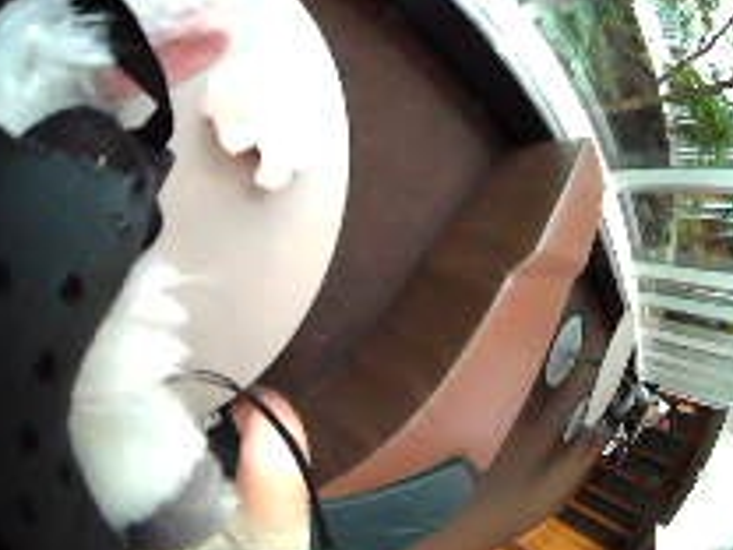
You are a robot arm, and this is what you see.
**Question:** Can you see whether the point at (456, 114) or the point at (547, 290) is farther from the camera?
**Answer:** The point at (456, 114).

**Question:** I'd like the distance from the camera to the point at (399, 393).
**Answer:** About 72.0 cm.

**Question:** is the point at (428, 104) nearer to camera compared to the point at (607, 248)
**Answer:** Yes.

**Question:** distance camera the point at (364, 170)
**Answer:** About 88.0 cm.

